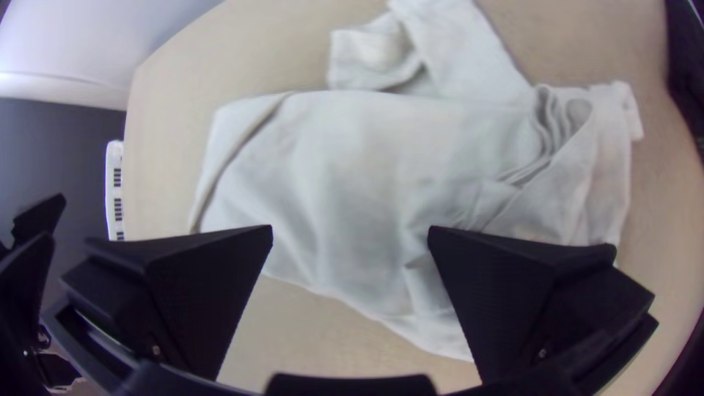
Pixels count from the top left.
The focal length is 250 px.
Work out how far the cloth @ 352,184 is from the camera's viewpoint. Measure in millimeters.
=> Approx. 123 mm
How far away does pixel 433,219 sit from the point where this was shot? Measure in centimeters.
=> Approx. 12 cm
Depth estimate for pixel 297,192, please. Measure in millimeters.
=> Approx. 135 mm
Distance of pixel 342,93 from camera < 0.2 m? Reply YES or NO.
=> YES
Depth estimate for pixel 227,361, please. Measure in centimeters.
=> Approx. 26 cm
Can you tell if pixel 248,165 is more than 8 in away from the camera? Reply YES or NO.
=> NO
